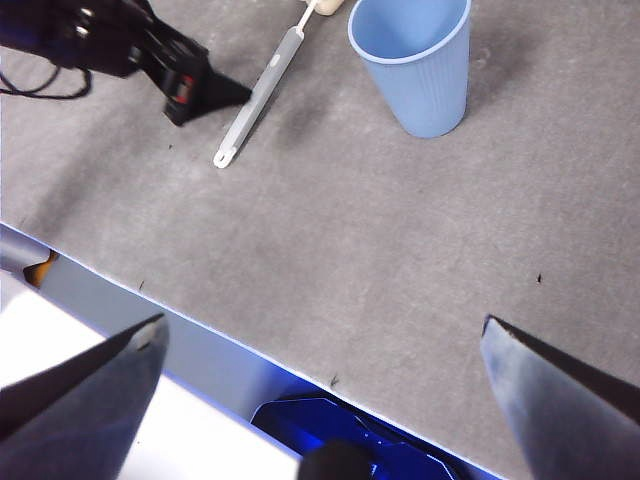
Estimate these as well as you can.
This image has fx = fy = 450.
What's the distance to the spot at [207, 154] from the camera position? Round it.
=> roughly 47 centimeters
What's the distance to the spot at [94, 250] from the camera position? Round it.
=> roughly 48 centimeters
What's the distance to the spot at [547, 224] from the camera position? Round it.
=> roughly 32 centimeters
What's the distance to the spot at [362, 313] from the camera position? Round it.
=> roughly 35 centimeters
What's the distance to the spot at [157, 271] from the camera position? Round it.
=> roughly 44 centimeters
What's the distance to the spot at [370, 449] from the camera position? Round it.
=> roughly 9 centimeters
